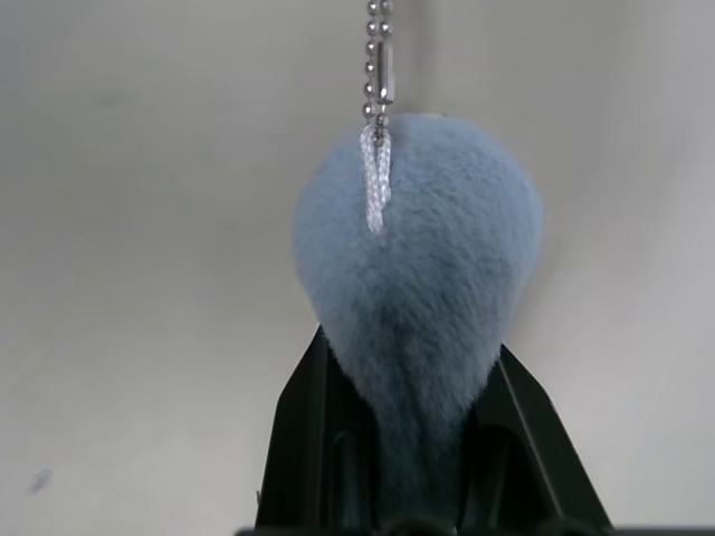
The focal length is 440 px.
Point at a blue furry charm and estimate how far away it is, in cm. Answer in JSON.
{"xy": [418, 220], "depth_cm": 6.3}
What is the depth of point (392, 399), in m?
0.06
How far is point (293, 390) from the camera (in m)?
0.06
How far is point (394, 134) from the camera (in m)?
0.07
